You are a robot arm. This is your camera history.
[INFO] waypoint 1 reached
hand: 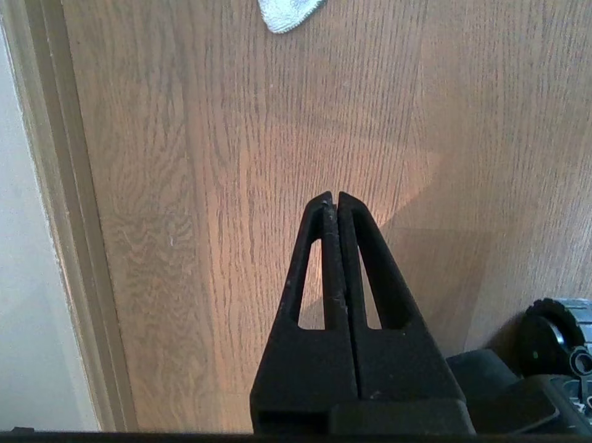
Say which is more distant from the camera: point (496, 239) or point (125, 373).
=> Point (125, 373)
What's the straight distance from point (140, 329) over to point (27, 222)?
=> Approx. 23.7 cm
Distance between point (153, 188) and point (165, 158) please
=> Approx. 4.1 cm
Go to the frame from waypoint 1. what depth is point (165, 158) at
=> Approx. 47.1 cm
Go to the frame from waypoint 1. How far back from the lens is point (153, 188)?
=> Approx. 48.5 cm
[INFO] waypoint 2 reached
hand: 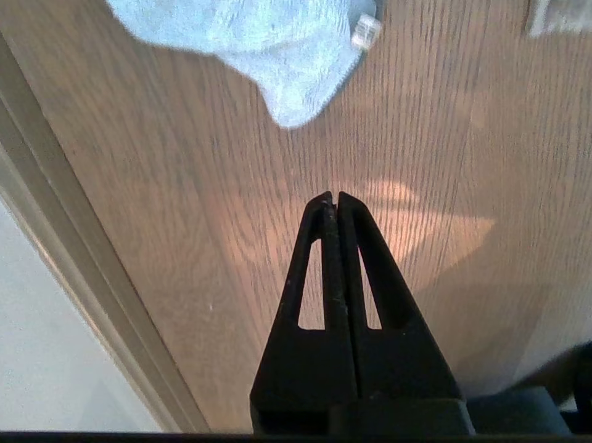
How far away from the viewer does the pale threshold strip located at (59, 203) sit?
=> Approx. 37.2 cm
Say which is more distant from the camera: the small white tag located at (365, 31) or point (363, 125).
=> Point (363, 125)
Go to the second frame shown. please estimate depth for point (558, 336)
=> Approx. 51.4 cm
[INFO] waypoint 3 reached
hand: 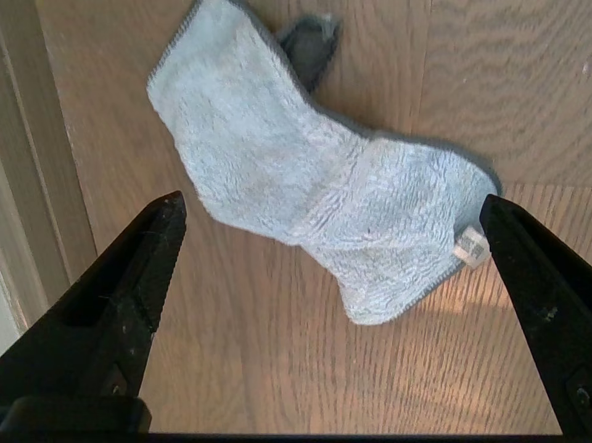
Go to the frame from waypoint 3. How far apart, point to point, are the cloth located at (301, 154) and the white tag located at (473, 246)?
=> Approx. 12.0 cm
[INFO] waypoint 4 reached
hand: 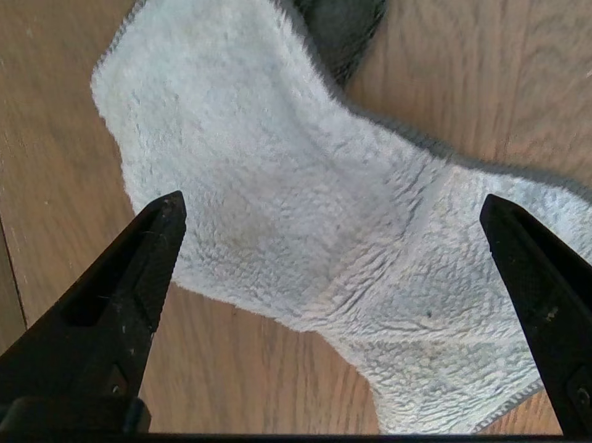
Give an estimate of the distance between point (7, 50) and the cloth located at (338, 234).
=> Approx. 17.0 cm
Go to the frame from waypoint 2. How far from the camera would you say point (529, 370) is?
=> Approx. 56.3 cm
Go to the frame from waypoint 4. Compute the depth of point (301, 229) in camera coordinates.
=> Approx. 13.5 cm
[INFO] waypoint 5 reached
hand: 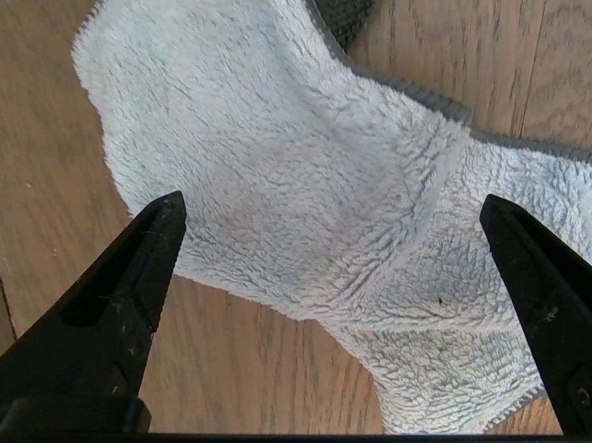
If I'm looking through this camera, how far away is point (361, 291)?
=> Approx. 13.2 cm
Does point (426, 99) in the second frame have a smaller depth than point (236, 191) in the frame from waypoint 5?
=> No
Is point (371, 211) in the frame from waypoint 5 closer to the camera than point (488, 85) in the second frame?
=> Yes
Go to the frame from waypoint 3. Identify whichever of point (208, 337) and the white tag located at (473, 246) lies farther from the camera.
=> Point (208, 337)
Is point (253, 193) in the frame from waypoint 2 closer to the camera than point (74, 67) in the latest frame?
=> No
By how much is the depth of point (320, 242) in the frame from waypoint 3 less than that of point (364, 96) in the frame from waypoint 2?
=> 8.5 cm
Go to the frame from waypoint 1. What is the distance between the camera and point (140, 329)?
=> Approx. 56.9 cm
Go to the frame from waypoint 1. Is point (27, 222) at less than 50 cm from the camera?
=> Yes
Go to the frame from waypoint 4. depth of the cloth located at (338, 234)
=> Approx. 13.4 cm
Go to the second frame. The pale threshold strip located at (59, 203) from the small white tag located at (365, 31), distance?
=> Approx. 30.4 cm
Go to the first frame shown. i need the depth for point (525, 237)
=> Approx. 50.8 cm
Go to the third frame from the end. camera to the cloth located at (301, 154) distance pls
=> Approx. 22.5 cm
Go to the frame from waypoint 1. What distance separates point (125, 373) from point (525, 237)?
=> Approx. 58.9 cm
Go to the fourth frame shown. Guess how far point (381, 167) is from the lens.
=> Approx. 12.3 cm
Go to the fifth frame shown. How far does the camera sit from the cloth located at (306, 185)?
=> Approx. 12.1 cm
